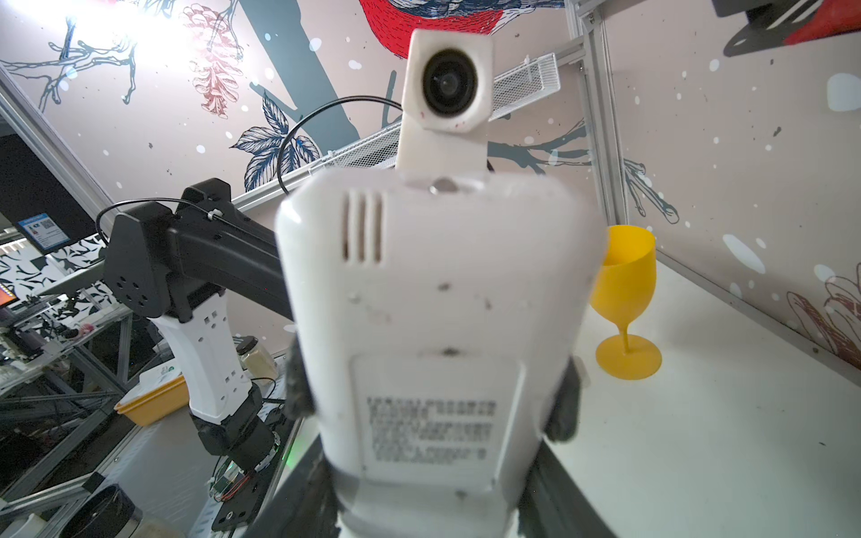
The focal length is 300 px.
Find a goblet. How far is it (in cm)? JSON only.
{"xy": [627, 275], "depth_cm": 31.2}
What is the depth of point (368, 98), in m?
0.574
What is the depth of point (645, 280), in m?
0.317
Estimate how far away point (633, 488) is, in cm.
29.4
